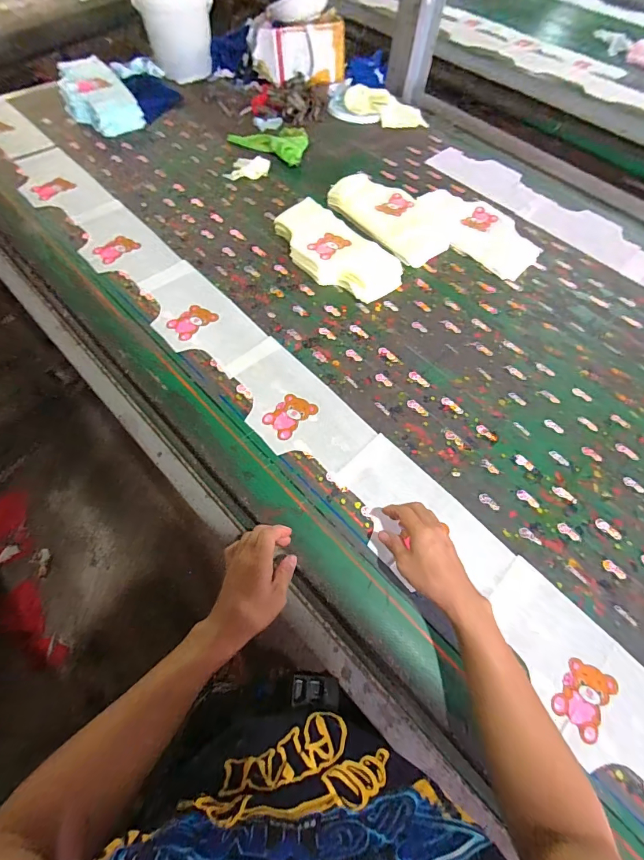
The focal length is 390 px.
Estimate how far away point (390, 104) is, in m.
1.153
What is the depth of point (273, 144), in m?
1.051
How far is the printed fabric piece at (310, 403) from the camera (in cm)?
68.8
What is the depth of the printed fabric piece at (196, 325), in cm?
77.4
